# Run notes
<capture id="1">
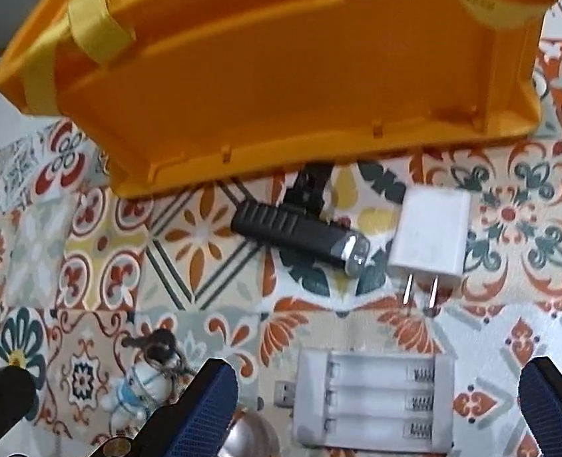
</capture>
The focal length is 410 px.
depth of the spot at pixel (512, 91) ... 8 in
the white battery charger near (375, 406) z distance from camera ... 7 in
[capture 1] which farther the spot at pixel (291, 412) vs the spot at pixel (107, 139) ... The spot at pixel (107, 139)
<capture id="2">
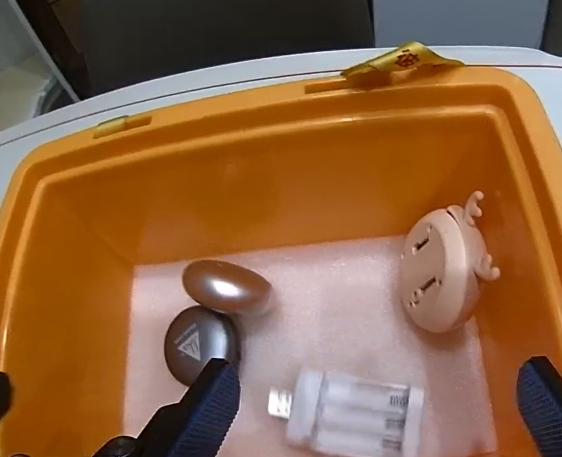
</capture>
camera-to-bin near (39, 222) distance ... 9 in
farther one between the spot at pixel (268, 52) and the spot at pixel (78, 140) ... The spot at pixel (268, 52)
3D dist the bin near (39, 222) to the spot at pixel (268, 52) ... 14 in
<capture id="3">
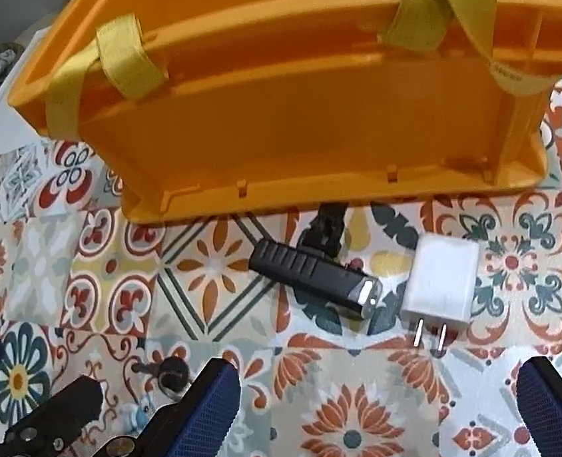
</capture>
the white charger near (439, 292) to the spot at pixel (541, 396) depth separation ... 4 in
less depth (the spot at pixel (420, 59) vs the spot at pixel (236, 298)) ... The spot at pixel (420, 59)
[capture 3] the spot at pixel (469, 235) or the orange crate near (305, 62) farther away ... The spot at pixel (469, 235)
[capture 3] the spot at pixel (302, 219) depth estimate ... 10 in
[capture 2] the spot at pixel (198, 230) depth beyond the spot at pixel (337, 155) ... 3 in
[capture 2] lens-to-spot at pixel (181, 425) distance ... 3 in
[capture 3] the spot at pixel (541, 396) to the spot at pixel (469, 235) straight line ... 6 in
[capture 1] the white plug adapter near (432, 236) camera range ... 7 in
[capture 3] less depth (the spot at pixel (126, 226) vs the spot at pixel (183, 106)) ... The spot at pixel (183, 106)
